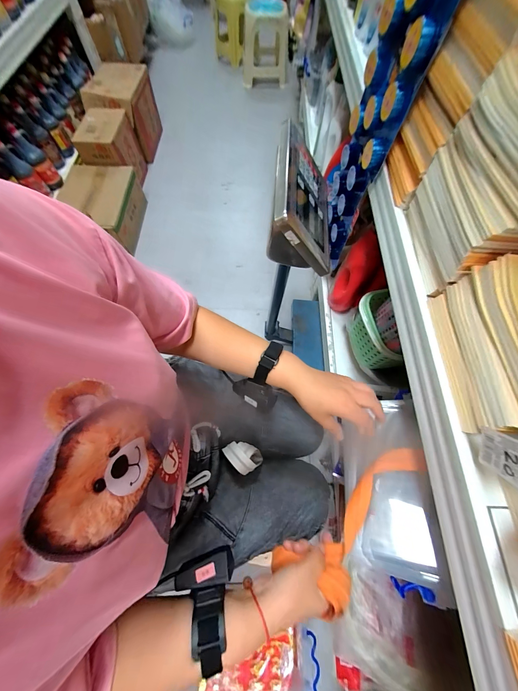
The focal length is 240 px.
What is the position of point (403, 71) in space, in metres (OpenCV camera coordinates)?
(0.234, -0.444, 0.396)

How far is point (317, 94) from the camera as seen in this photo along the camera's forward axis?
1.416m

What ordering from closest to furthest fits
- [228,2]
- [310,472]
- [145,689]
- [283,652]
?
[145,689]
[310,472]
[283,652]
[228,2]

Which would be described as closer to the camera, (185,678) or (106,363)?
(106,363)

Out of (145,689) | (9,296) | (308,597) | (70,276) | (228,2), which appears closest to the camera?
(9,296)

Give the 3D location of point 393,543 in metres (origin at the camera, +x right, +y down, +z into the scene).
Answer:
(0.206, 0.303, 0.375)

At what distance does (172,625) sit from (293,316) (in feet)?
2.980

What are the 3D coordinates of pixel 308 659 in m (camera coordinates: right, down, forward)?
(0.121, 0.759, 0.593)

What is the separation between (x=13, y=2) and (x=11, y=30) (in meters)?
0.085

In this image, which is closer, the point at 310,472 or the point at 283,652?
the point at 310,472

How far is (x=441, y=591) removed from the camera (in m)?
0.334

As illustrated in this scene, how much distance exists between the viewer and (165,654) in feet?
0.837

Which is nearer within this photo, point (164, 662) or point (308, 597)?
point (164, 662)

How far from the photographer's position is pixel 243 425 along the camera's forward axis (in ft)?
1.585

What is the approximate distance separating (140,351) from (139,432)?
72 mm

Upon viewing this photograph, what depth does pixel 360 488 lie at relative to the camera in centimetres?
40.8

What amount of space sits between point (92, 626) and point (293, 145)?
0.584m

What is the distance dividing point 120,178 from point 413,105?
1271mm

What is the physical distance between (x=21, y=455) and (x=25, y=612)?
0.085m

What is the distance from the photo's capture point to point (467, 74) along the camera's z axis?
0.365m

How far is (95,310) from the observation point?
0.643 feet

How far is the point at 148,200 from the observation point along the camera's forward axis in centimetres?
139.8

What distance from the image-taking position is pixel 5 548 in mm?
141
